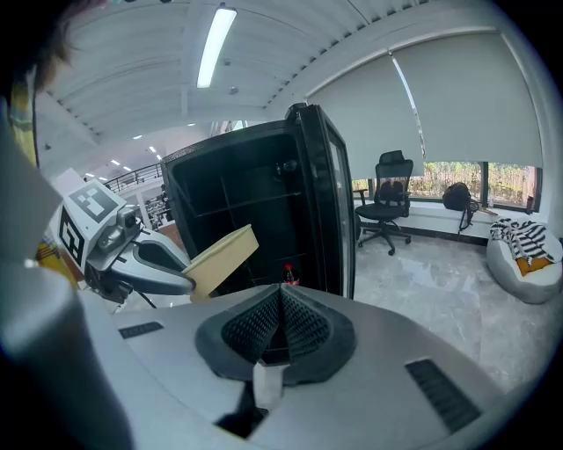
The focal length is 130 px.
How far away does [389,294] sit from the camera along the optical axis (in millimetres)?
768

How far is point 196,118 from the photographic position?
1962 mm

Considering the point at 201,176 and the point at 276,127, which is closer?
the point at 276,127

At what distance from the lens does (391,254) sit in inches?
45.02

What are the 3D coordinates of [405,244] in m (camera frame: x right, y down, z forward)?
(1.415, 0.265, 1.224)

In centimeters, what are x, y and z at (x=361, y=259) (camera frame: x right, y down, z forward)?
(79.3, 38.6, 122.6)

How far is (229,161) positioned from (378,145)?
2.027 metres

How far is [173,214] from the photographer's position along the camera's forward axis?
27.9 centimetres

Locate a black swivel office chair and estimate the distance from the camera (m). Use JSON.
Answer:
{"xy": [391, 201], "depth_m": 1.370}

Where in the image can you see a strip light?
[211,49]

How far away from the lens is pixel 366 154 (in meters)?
1.605

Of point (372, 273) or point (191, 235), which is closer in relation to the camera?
point (191, 235)

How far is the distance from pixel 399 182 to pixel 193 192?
1.913 metres

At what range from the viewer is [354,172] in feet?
6.045

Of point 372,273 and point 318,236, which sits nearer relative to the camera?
point 318,236

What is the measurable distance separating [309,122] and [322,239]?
235 mm

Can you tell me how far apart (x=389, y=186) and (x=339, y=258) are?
5.568 ft

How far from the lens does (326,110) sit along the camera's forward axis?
182.5cm

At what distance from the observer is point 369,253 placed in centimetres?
127.7
